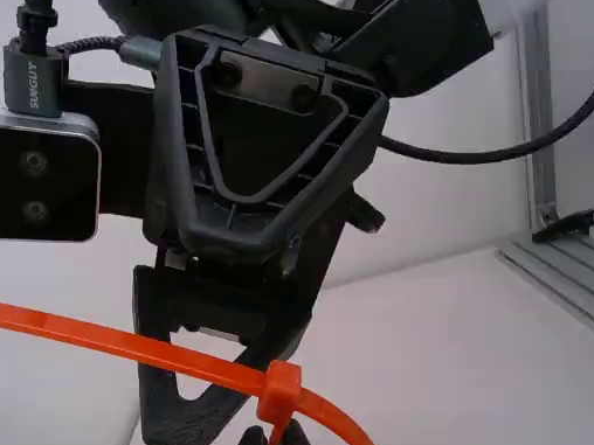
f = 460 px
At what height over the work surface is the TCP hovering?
approx. 13.4 inches
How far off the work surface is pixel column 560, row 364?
approx. 0.0 inches
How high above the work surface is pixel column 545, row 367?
approx. 0.0 inches
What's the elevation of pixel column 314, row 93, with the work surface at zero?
approx. 15.8 inches
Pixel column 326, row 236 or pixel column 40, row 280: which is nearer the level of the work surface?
pixel column 40, row 280
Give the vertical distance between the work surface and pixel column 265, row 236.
approx. 15.0 inches
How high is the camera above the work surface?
approx. 16.0 inches
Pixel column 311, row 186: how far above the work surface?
approx. 15.1 inches
